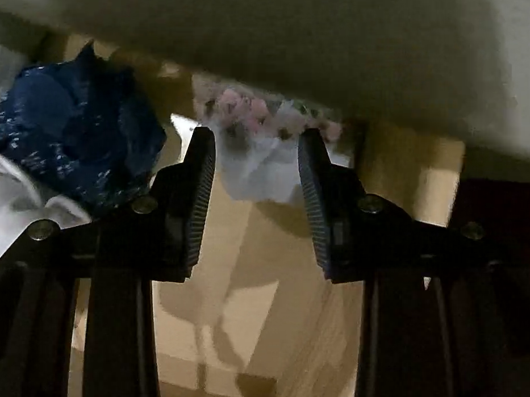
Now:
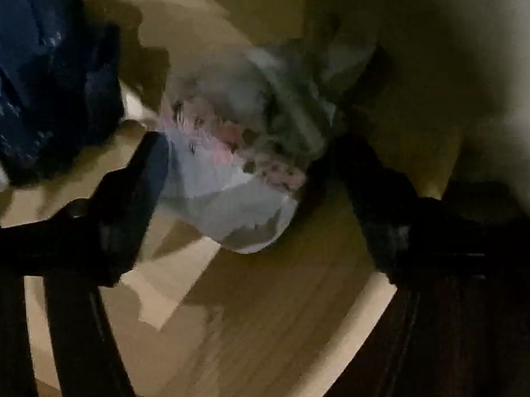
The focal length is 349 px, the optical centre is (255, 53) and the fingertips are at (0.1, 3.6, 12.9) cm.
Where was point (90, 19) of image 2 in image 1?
[107, 70]
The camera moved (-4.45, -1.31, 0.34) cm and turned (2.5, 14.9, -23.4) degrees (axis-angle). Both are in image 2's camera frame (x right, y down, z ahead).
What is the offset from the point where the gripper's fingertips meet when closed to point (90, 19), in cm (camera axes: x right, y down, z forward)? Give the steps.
Same point in image 1: (107, 70)
Lens distortion: large, but it has little effect on this depth
Corrected for the turn = (107, 70) rotated by (-2.5, -14.9, 23.4) degrees = (-10, -2)
Parallax in x = -10 - 90 = -100 px
Pixels from centre = -10 - 255 = -265 px
Depth = (focal length · move right - pixels from centre · move ahead) / parallax = (349 · (-4.45) - (-265) · 0.34) / (-100) = (-1553.05 - (-90.1)) / (-100) = -1462.95 / (-100) = 14.6 cm
Right of the camera ≈ -7.5 cm
Down from the camera ≈ -1.6 cm
Offset = (right, down, depth) - fingertips = (-7.5, -1.6, 14.6) - (0.1, 3.6, 12.9) = (-7.6, -5.2, 1.7) cm
Between the fingers? no
